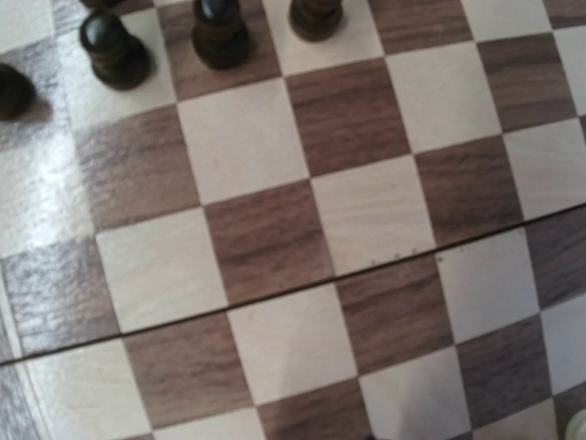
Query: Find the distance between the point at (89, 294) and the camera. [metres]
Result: approximately 0.122 metres
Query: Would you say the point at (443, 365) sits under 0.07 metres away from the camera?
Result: no
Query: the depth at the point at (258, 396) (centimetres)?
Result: approximately 12.6 centimetres
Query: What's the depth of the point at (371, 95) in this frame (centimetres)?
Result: approximately 13.0 centimetres
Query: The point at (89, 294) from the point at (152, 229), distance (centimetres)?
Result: approximately 2.6 centimetres
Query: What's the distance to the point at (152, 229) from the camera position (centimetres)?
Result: approximately 12.4 centimetres
